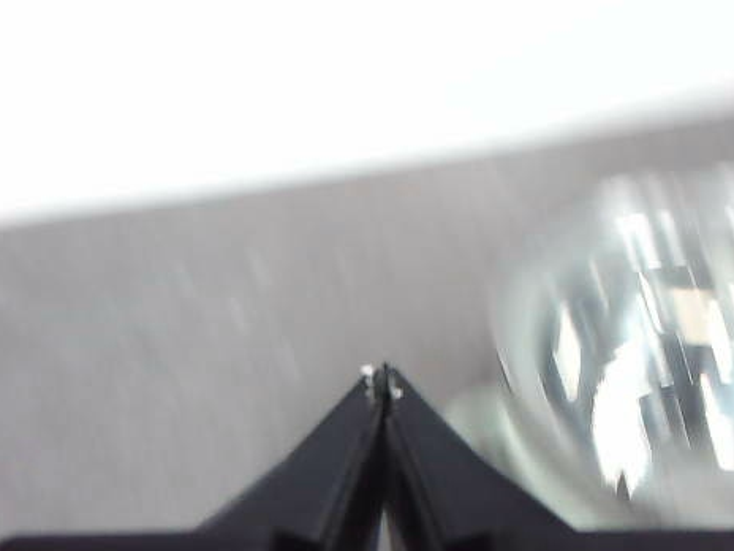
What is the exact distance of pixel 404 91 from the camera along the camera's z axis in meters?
0.790

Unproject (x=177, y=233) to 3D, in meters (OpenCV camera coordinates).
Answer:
(-0.189, -0.042, 0.722)

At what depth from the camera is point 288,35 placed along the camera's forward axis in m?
0.747

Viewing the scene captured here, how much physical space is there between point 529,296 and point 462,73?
49.8 cm

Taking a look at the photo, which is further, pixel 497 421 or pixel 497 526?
pixel 497 421

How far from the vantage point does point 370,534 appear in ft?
0.364

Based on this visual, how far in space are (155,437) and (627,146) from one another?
1.807 ft

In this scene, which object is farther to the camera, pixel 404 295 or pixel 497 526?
pixel 404 295

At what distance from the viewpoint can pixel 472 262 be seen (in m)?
0.618

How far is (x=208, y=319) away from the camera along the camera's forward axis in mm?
595

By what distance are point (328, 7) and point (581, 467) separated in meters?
0.606

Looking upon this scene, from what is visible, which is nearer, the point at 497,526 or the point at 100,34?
the point at 497,526

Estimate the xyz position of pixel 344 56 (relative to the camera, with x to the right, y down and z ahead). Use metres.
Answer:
(-0.025, -0.236, 0.764)

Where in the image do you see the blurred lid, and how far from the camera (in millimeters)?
(657,342), 386 millimeters

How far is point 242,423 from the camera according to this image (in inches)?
19.20

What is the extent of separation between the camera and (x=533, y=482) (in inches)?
10.85

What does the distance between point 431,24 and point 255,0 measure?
7.31 inches

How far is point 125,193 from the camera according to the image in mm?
808
